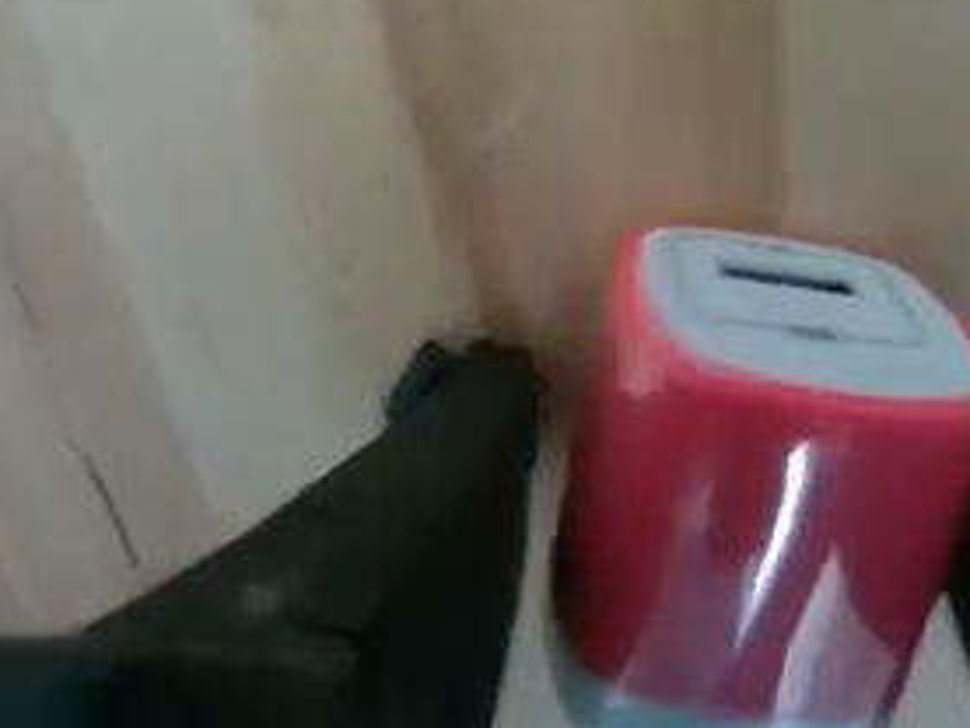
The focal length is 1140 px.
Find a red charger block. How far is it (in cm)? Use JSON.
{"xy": [796, 411], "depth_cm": 7.9}
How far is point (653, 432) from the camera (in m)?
0.082
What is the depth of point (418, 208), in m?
0.098
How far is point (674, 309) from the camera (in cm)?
8.5
